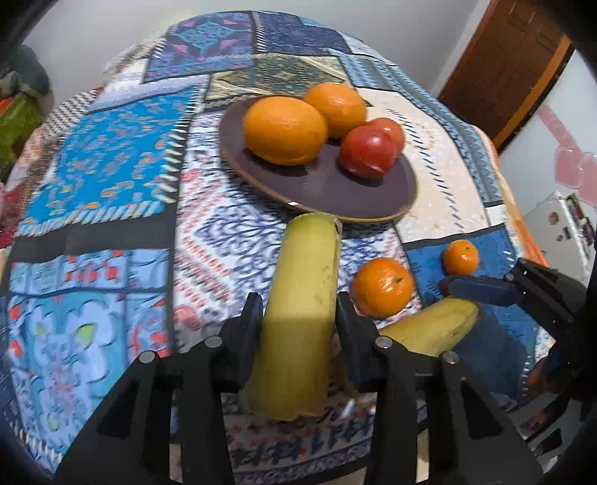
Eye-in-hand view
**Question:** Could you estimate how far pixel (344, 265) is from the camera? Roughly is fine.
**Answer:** Approx. 15 centimeters

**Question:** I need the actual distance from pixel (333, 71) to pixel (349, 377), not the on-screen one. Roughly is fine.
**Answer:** Approx. 43 centimeters

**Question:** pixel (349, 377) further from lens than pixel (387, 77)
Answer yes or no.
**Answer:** No

